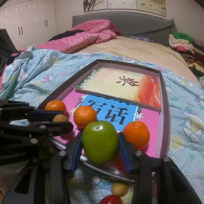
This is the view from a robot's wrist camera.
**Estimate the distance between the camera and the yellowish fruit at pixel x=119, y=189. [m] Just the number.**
0.076

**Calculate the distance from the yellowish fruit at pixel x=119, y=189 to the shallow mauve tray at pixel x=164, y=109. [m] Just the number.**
0.154

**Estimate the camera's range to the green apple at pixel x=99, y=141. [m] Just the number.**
0.089

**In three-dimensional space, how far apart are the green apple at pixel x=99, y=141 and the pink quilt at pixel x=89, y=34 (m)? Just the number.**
0.915

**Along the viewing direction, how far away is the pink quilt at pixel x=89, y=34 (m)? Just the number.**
0.717

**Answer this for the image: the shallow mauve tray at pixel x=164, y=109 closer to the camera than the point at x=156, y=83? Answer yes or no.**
yes

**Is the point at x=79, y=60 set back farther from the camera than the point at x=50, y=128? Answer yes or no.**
yes

